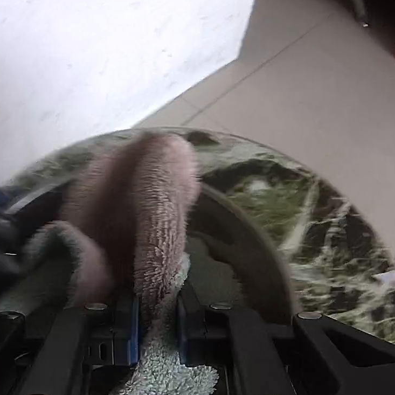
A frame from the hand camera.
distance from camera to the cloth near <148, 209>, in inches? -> Around 5.1 inches
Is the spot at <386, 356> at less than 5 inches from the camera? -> Yes
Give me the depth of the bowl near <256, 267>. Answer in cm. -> Around 14.7 centimetres
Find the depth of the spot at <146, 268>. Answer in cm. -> Around 12.5 centimetres
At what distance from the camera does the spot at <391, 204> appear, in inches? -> Around 40.0 inches
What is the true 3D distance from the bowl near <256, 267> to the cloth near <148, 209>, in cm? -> Around 4.7 centimetres
